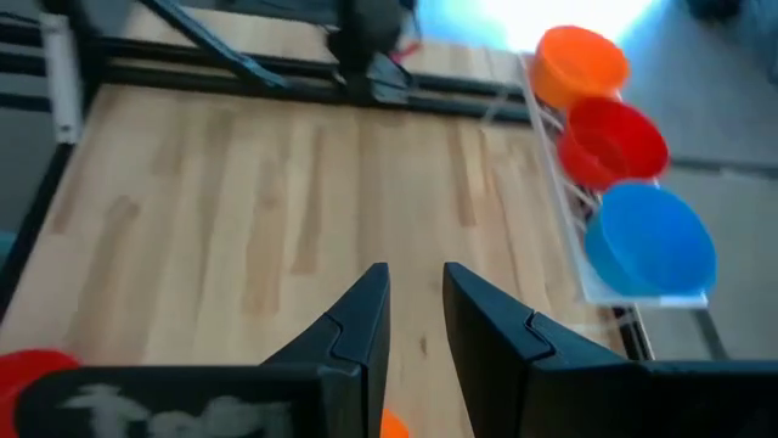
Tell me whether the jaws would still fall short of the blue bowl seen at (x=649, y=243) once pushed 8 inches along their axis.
yes
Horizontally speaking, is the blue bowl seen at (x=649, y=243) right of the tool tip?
yes
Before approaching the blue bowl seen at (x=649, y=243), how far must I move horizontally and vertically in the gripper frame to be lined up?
right: 10.5 inches, down: 4.6 inches
